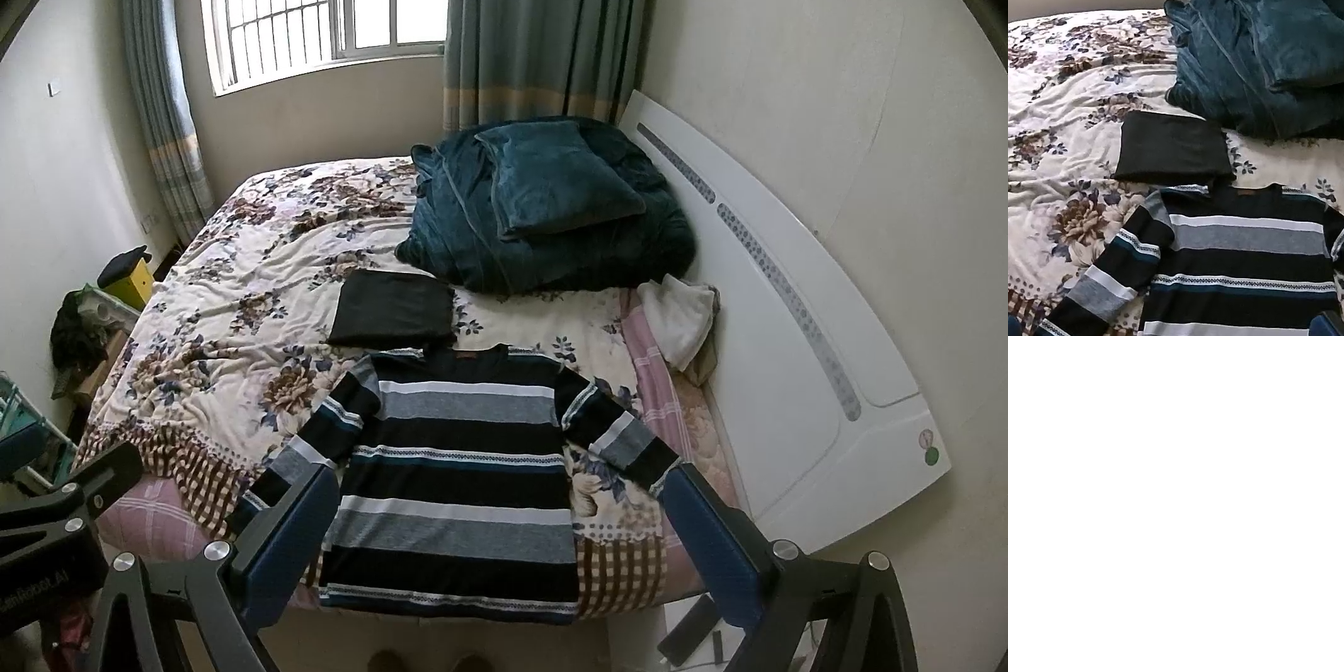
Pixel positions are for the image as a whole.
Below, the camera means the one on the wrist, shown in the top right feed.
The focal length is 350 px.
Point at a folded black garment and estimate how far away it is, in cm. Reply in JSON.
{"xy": [1172, 154], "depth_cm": 98.0}
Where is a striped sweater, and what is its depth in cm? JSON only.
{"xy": [1235, 297], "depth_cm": 74.3}
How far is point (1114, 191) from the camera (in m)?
0.938
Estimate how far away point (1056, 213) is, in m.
0.899
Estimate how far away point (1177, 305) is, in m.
0.735
